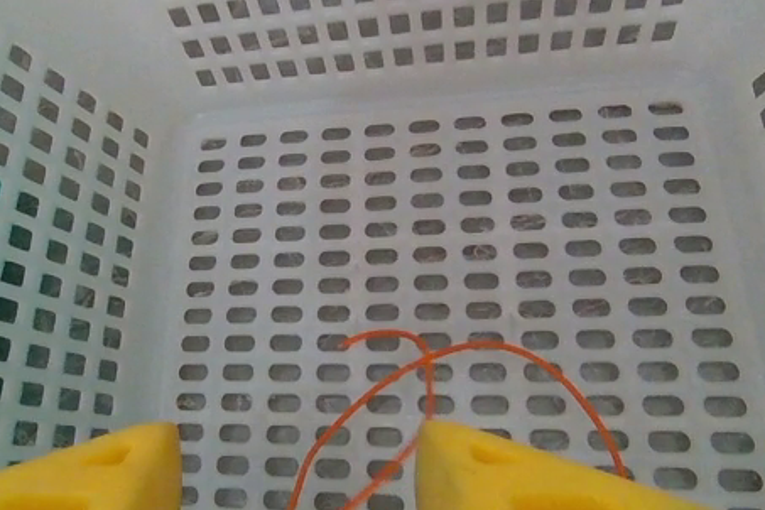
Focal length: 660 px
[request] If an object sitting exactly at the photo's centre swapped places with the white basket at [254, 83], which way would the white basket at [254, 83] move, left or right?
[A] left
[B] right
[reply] B
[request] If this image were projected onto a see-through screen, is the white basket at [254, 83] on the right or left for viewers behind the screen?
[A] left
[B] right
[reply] B
